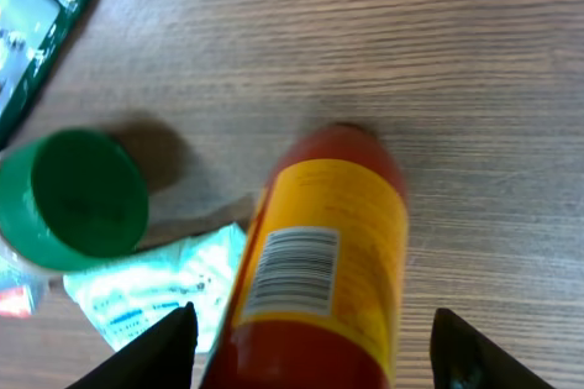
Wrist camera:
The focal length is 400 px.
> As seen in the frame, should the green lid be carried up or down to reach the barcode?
down
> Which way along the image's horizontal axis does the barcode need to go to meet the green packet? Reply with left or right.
left
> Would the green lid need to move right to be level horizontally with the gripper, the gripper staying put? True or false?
true
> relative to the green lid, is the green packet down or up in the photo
up
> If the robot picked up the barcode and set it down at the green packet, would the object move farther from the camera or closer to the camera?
farther
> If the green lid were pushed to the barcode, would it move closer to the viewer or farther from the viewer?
closer
